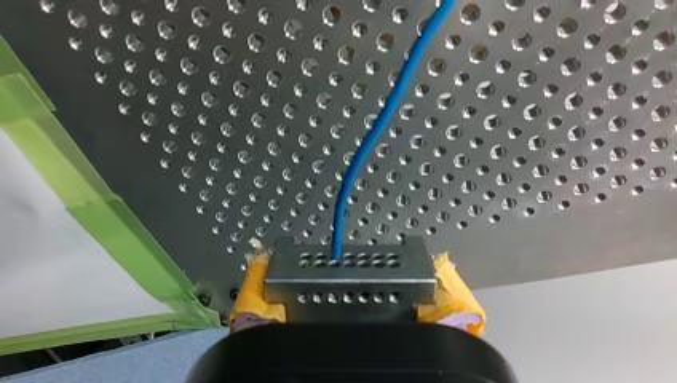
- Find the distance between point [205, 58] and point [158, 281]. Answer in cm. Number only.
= 20.4
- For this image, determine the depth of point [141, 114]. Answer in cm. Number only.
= 27.5
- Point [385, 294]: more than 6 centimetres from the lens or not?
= Yes.
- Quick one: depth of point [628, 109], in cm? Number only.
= 24.7
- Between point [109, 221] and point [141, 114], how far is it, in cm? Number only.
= 10.1
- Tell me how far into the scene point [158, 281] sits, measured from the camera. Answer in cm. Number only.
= 38.1
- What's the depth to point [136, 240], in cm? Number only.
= 34.9
